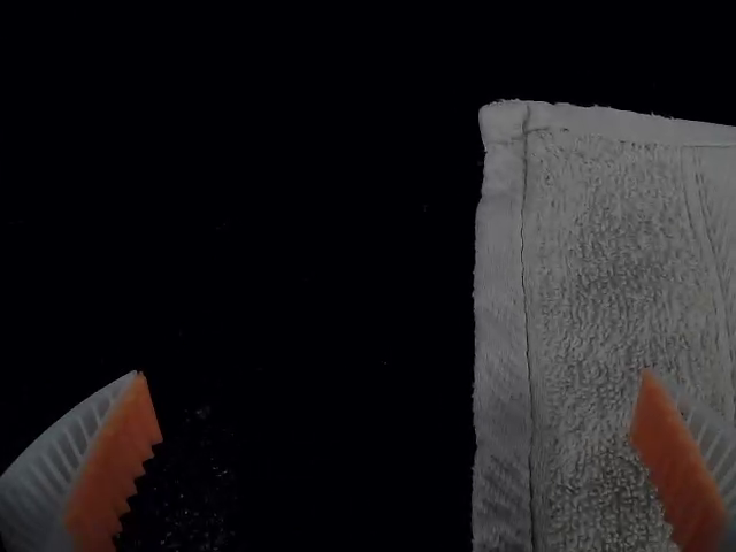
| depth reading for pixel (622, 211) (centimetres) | 15.5 |
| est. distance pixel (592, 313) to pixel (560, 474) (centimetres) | 3.9 |
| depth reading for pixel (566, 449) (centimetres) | 13.7 |
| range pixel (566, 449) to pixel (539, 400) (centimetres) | 1.3 |
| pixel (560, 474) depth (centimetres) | 13.5 |
